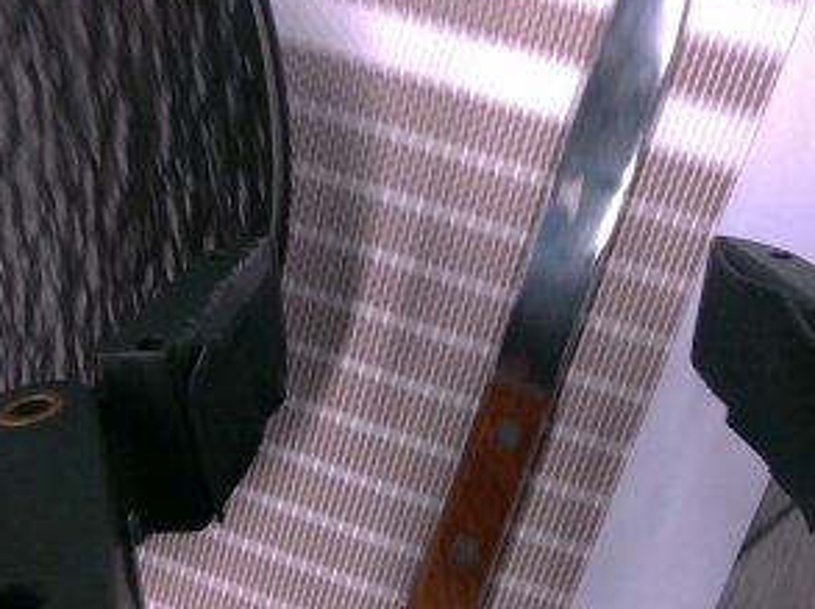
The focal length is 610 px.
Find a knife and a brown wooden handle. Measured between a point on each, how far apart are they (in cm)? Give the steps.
Knife: at (632, 59), depth ~ 11.9 cm
Brown wooden handle: at (515, 407), depth ~ 13.1 cm
Gap in the image plane ~ 7.4 cm
Depth gap = 13.1 - 11.9 = 1.2 cm
Straight-line distance = sqrt(gap in the image plane**2 + depth gap**2) = sqrt(7.4**2 + 1.2**2) = 7.5 cm
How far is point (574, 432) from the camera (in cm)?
13.4
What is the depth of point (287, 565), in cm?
14.6
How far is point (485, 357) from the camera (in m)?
0.133
